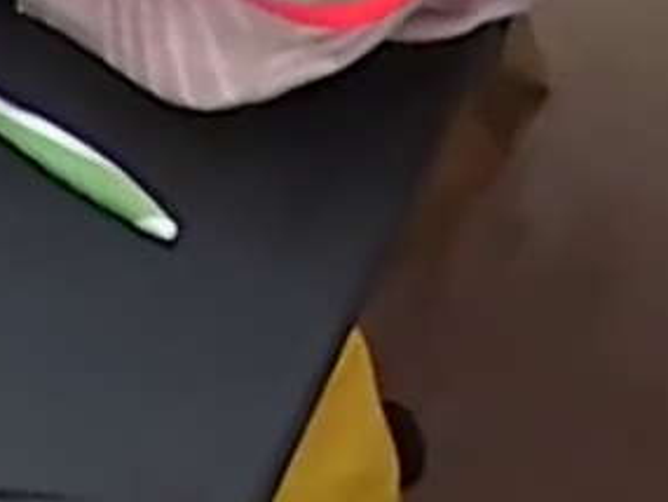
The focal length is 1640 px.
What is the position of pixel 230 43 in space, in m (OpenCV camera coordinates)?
(-0.034, -0.069, 0.548)

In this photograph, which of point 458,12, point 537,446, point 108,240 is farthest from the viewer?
point 537,446

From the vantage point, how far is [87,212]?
547 mm

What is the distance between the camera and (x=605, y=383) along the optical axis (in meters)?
1.459

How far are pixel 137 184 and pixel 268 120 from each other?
63mm

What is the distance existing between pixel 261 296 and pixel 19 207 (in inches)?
3.44

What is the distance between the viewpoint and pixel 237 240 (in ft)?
1.795

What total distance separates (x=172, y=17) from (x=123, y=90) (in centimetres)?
3.9

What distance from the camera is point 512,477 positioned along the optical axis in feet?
4.621

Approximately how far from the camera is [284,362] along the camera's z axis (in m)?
0.536

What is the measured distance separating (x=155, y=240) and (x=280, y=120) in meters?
0.073

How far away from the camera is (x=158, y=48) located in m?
0.558

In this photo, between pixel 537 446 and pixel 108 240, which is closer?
pixel 108 240

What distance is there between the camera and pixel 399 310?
4.632 ft

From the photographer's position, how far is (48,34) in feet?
1.938

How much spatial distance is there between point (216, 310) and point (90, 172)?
2.53 inches

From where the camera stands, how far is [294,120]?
58.7 centimetres

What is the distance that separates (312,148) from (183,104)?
0.050 meters

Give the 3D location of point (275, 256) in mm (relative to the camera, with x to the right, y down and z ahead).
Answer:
(-20, 2, 554)

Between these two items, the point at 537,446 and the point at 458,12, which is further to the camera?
the point at 537,446

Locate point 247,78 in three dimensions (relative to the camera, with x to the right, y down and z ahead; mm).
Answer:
(-29, -58, 552)

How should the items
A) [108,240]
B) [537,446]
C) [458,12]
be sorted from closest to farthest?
[108,240], [458,12], [537,446]
